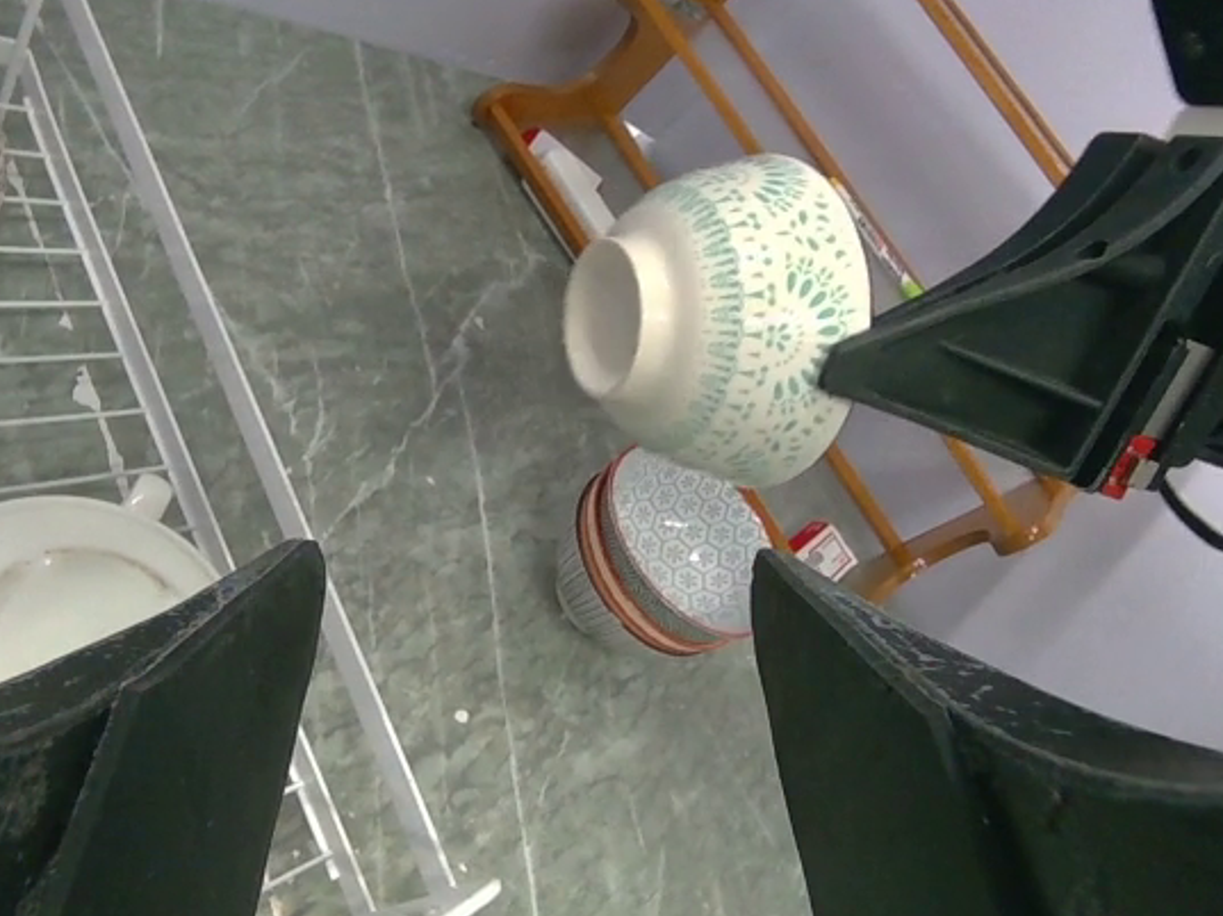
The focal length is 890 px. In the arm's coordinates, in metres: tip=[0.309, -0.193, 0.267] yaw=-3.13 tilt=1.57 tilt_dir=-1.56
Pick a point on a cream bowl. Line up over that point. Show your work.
Cream bowl: at (14, 609)
Spot straight below the gripper: (108, 882)
Offset right in the image ≈ -0.067 m
Offset up in the image ≈ 0.038 m
Image right, in the arm's axes = (cos(yaw), sin(yaw)) = (cos(-3.13), sin(-3.13)) = (-1.000, -0.012)
Image up, in the arm's axes = (-sin(yaw), cos(yaw)) = (0.012, -1.000)
Move = offset right × image right + offset up × image up = -0.067 × (-1.000, -0.012) + 0.038 × (0.012, -1.000) = (0.067, -0.037) m
New position = tip + move = (0.309, -0.193) + (0.067, -0.037) = (0.376, -0.230) m
Distance to move = √(0.067² + (-0.037)²) = 0.077 m
Lined up before moving (within 0.02 m)? 0.077 ≥ 0.02, so no
